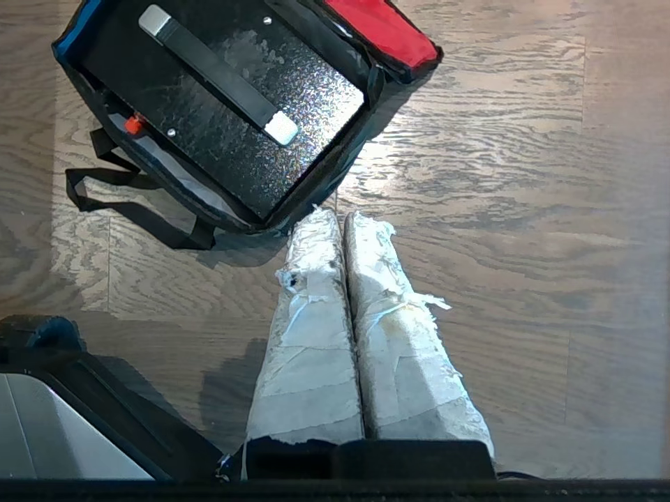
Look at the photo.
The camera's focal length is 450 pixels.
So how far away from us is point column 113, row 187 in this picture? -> Somewhere near 57.5cm.
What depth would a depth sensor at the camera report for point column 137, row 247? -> Point column 137, row 247 sits about 58.0cm away.
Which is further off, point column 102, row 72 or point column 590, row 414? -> Point column 590, row 414, by depth.
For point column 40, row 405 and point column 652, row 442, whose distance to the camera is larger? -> The farther one is point column 652, row 442.
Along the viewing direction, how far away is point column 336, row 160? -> I'd estimate 43.5cm.
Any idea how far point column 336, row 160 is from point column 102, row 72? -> My estimate is 25.4cm.
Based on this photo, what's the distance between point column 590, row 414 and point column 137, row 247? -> It's about 64.7cm.
